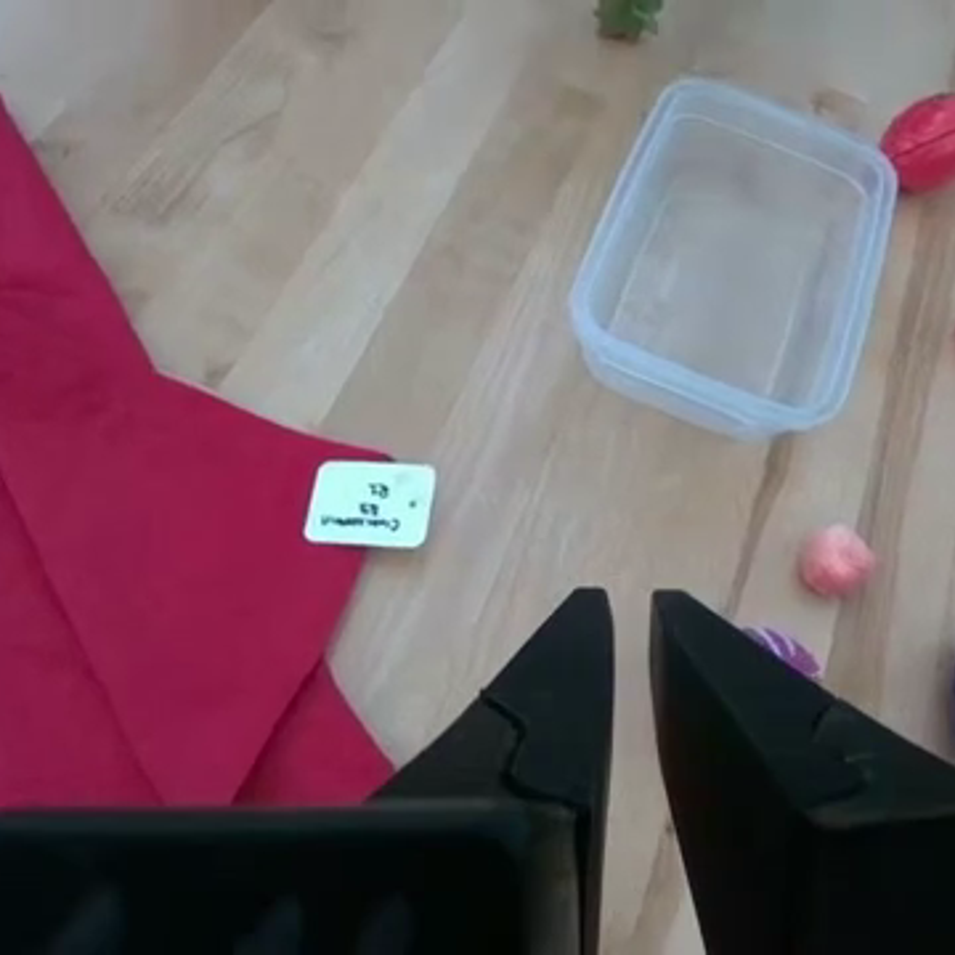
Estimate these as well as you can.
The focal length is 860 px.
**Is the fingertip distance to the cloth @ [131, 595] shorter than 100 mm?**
no

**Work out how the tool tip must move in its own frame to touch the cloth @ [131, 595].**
168 mm to the left, 90 mm down, 184 mm forward

